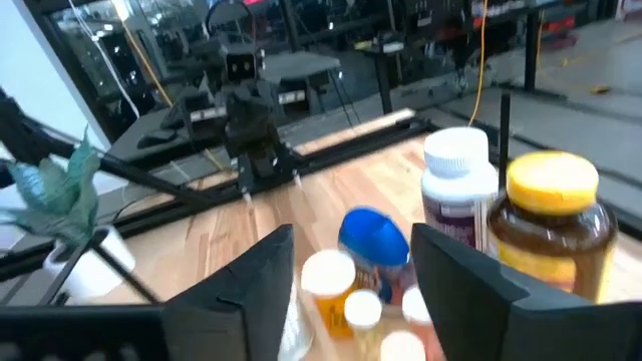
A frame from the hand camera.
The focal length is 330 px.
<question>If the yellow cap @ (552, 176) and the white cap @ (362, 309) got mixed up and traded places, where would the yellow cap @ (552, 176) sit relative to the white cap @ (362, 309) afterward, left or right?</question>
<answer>left</answer>
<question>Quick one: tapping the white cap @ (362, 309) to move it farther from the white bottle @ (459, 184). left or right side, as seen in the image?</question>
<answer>right</answer>
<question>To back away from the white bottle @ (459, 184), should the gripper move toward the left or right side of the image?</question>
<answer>left</answer>
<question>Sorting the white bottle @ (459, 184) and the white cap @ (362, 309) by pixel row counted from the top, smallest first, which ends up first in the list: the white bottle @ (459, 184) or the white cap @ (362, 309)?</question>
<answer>the white bottle</answer>
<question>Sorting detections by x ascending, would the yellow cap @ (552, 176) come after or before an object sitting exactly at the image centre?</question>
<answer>after</answer>
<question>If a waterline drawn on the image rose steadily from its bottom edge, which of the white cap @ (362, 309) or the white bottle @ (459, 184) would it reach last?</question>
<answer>the white bottle</answer>
